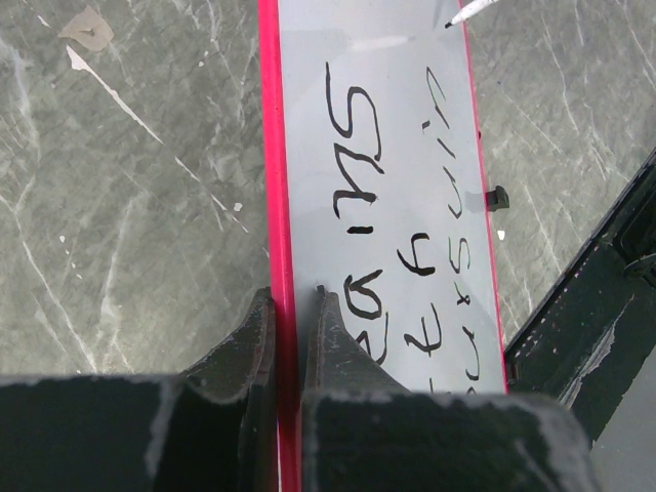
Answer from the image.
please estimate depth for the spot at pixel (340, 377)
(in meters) About 0.078 meters.
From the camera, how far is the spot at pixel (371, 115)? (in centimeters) Around 19.8 centimeters.
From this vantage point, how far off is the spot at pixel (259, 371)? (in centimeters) It's about 8.2 centimeters away.
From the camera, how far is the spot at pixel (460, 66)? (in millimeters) I'd say 374 millimeters.
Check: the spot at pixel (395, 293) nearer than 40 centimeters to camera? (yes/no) yes
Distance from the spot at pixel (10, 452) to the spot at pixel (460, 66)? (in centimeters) Around 40.5 centimeters, point to point.
